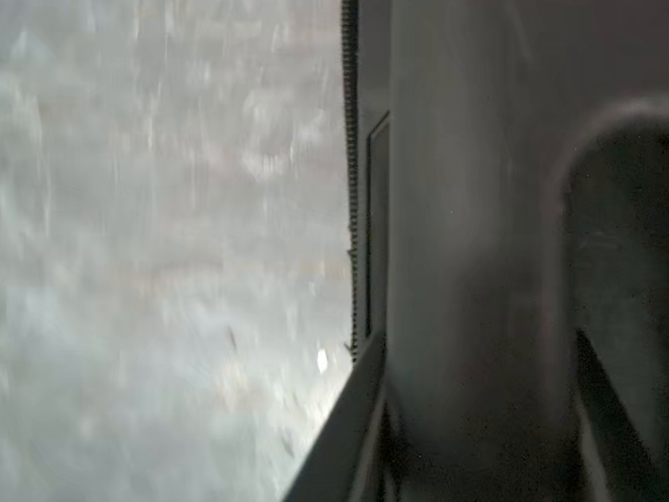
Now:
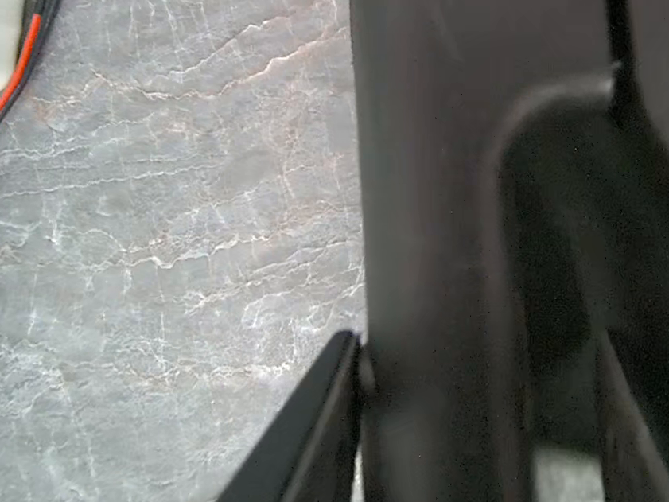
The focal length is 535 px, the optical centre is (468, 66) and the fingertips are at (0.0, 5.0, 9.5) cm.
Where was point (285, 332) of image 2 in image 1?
[285, 131]
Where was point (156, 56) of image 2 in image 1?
out of view
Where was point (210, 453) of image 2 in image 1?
[178, 227]
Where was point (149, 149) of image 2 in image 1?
out of view
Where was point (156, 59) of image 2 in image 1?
out of view
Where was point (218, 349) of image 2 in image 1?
[211, 130]
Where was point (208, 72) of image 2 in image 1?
out of view
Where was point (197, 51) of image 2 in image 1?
out of view
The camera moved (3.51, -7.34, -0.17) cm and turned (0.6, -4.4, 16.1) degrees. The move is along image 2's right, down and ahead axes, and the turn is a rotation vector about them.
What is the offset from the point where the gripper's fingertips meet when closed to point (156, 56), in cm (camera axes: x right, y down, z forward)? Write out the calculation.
Same point in image 1: out of view, so can't triangulate
Estimated depth ≈ 28.9 cm
Right of the camera = (x - centre x) × depth / focal length = (156 - 468) × 28.9 / 535 = -16.9 cm
Down from the camera = (y - centre y) × depth / focal length = (56 - 66) × 28.9 / 535 = -0.5 cm
From the fingertips = (right, down, depth) - fingertips = (-16.9, -0.5, 28.9) - (0.0, 5.0, 9.5) = (-16.9, -5.5, 19.4) cm
Is that point where the fingertips would close? no
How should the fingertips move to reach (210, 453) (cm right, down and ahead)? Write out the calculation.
Same point in image 1: (178, 227)
Lens distortion: small, but non-square pixels can throw off triangulation
Estimated depth ≈ 26.7 cm
Right of the camera ≈ -12.9 cm
Down from the camera ≈ 18.2 cm
From the fingertips = (right, down, depth) - fingertips = (-12.9, 18.2, 26.7) - (0.0, 5.0, 9.5) = (-12.9, 13.2, 17.2) cm
Is that point where the fingertips would close? no
